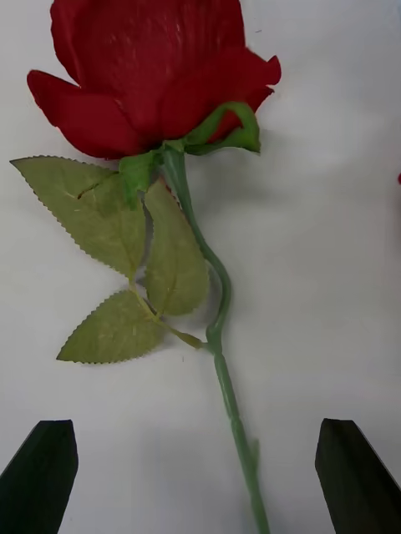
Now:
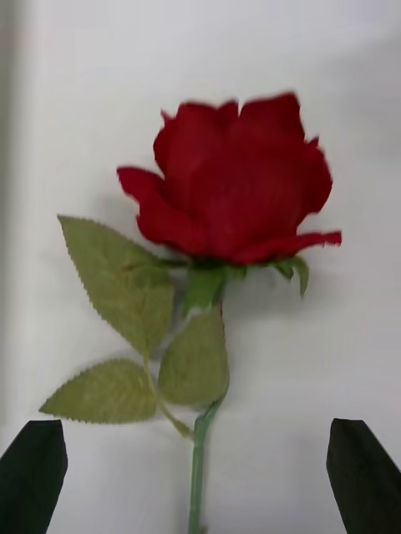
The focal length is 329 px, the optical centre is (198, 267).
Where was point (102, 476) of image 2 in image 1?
out of view
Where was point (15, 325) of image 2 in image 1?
out of view
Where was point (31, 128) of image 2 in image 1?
out of view
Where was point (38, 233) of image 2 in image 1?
out of view
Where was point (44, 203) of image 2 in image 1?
out of view
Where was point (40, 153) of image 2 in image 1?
out of view
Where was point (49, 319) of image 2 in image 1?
out of view
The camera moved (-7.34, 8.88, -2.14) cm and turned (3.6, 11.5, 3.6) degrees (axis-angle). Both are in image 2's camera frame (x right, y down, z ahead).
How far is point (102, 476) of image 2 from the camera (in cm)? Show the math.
Match in image 1: out of view, so can't triangulate
Estimated depth: about 16.5 cm
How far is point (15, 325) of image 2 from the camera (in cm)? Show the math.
Match in image 1: out of view, so can't triangulate
Estimated depth: about 17.0 cm
